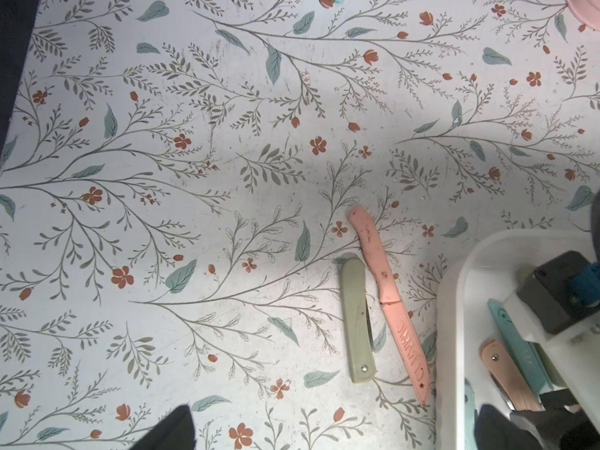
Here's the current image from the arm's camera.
- For alignment with the pink sheathed knife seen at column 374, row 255, what lateral step should the arm take, in cm? Digits only. Count right as positive.
= 3.8
- How far is the pink sheathed knife from where the picture was taken, in cm? Digits only.
= 25.8
